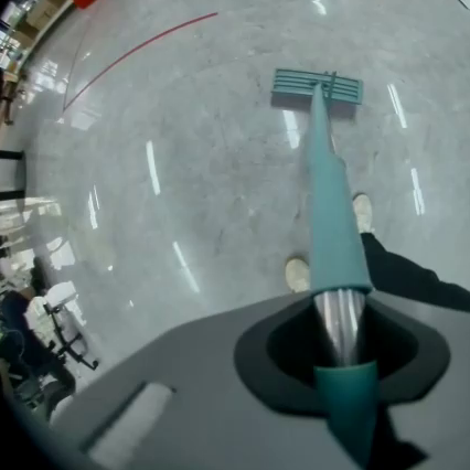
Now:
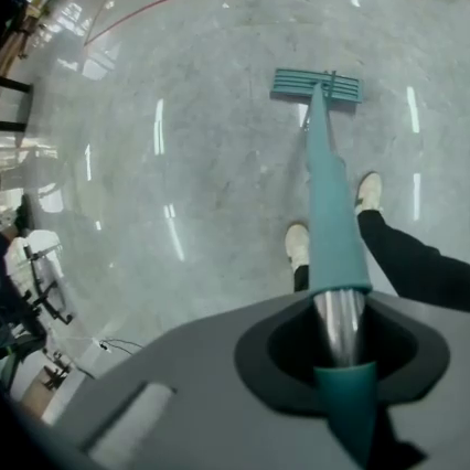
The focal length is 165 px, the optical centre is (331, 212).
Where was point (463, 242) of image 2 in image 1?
[468, 237]
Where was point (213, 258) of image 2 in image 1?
[222, 300]
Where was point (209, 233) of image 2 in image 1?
[214, 279]
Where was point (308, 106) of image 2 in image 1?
[282, 141]
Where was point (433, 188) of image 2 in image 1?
[426, 193]
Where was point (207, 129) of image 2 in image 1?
[192, 183]
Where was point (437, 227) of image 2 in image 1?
[437, 230]
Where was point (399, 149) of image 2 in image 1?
[384, 162]
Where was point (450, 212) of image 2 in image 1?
[449, 212]
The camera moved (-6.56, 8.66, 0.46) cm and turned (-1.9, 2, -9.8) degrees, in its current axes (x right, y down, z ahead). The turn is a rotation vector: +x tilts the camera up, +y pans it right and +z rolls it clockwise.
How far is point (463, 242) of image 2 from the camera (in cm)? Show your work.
Match in image 1: (468, 237)
Lens distortion: too large to triangulate
Depth by eye ≈ 98.9 cm
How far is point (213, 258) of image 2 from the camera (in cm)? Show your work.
Match in image 1: (222, 300)
Lens distortion: too large to triangulate
Depth by eye ≈ 58.1 cm
